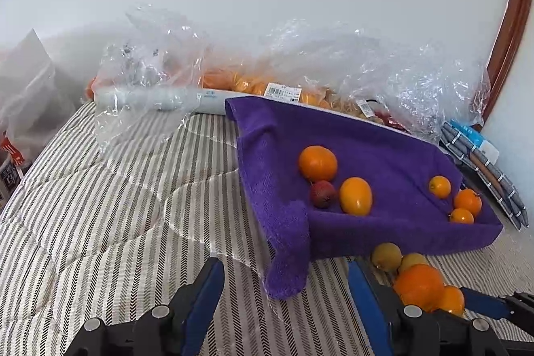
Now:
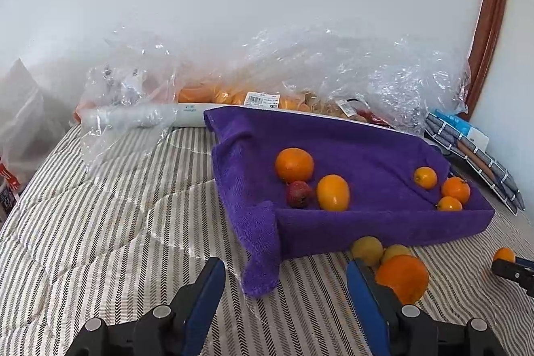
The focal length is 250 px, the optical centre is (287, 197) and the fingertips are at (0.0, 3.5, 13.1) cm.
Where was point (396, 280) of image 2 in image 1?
[414, 289]
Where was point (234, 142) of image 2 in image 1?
[260, 135]
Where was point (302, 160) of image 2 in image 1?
[327, 159]
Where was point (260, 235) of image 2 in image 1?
[292, 236]
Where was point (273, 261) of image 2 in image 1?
[302, 263]
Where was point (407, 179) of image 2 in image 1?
[422, 187]
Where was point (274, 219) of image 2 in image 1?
[306, 221]
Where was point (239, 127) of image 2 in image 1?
[263, 119]
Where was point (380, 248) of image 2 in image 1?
[399, 255]
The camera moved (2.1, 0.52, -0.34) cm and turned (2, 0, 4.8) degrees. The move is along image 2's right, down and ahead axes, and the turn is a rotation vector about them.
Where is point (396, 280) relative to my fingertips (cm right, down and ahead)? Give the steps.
Same point in image 1: (414, 289)
Lens distortion: too large to triangulate
Depth ≈ 14.7 cm
Right of the camera ≈ 7.2 cm
Down from the camera ≈ 5.5 cm
Offset = (right, down, depth) − fingertips = (7.2, 5.5, 14.7) − (0.0, 3.5, 13.1) = (7.2, 2.0, 1.6) cm
Between the fingers? no
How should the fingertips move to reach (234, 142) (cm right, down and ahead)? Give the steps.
Same point in image 1: (260, 135)
Lens distortion: small
Without the rotation = (260, 135) rotated by (-2, 0, -4.8) degrees = (256, 147)
Disparity in x = 256 − 234 = 22 px
Pixels from centre = 256 − 287 = -31 px
Depth = (focal length × move right − pixels from centre × move ahead) ÷ disparity = (250 × 2.1 − (-31) × (-0.34)) ÷ 22 = (525 − 10.54) ÷ 22 = 514.46 ÷ 22 = 23.4 cm
Right of the camera ≈ -5.1 cm
Down from the camera ≈ -5.3 cm
Offset = (right, down, depth) − fingertips = (-5.1, -5.3, 23.4) − (0.0, 3.5, 13.1) = (-5.1, -8.8, 10.3) cm
Between the fingers? no
